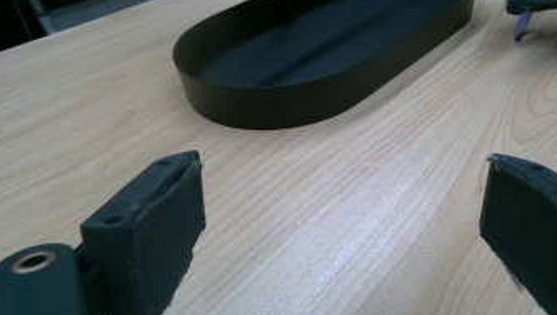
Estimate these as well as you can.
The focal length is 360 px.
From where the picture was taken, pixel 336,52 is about 29.0 centimeters away.
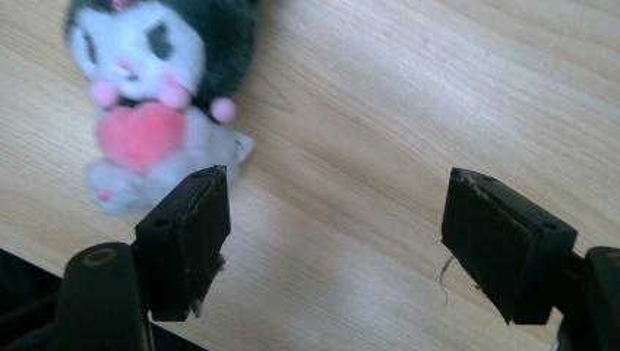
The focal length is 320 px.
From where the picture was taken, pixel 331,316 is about 17.3 centimeters away.
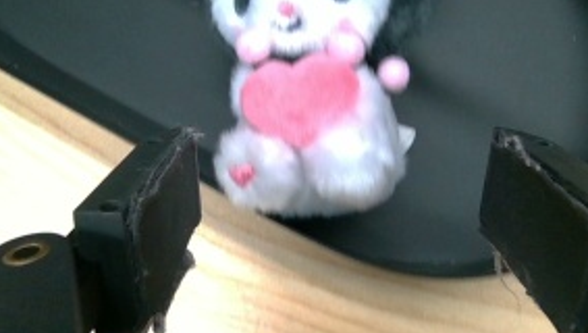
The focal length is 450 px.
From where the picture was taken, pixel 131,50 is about 17.6 centimeters away.
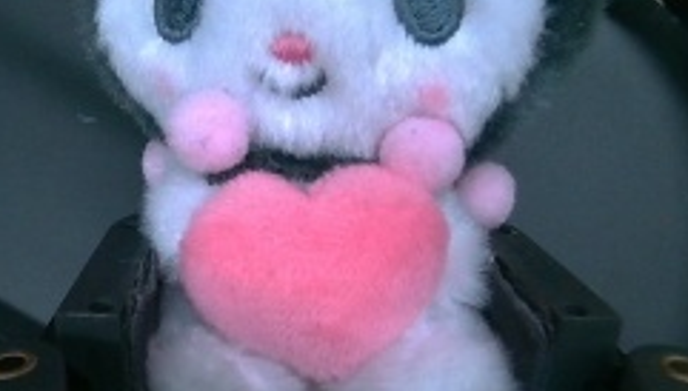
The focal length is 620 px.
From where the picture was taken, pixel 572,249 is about 15.5 centimeters away.
